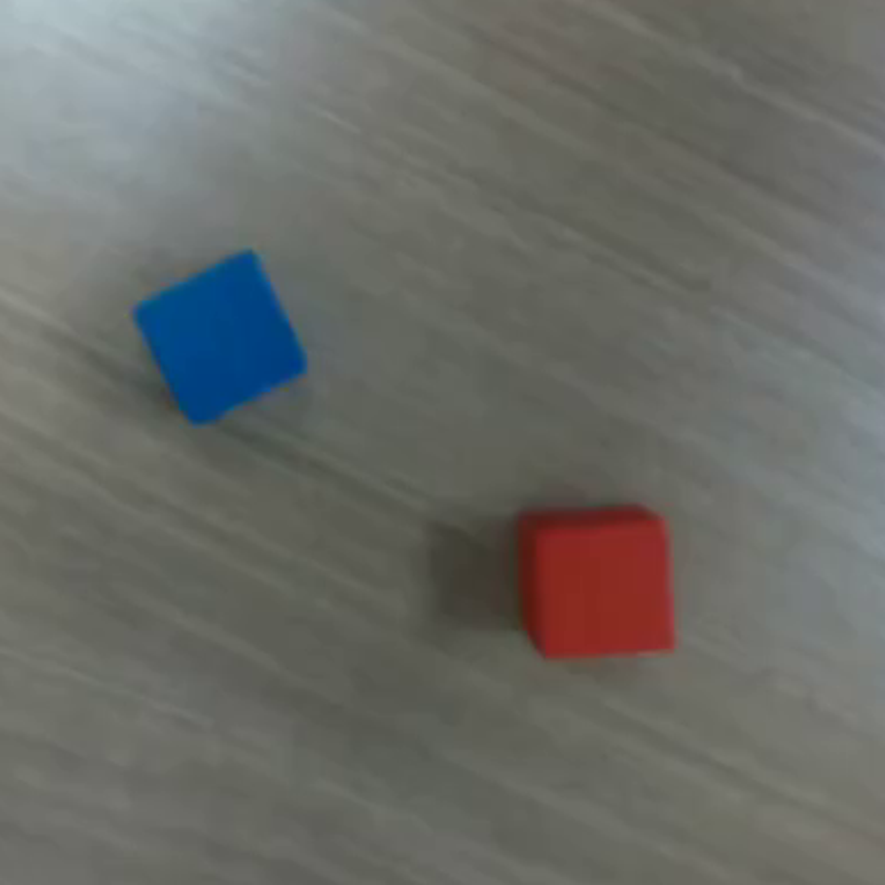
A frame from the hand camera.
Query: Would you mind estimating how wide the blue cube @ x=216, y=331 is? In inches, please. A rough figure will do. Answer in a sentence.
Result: The estimated width of the blue cube @ x=216, y=331 is 1 inch.
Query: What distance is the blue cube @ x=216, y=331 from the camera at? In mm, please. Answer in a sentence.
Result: Relative to the camera, the blue cube @ x=216, y=331 sits at a depth of 261 millimeters.
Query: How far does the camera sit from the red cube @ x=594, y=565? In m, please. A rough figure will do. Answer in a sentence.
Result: In this image, the depth of the red cube @ x=594, y=565 is roughly 0.27 meters.
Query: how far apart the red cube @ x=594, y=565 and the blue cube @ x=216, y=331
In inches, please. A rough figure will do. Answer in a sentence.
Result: Measured point to point, the red cube @ x=594, y=565 and the blue cube @ x=216, y=331 are 3 inches apart.
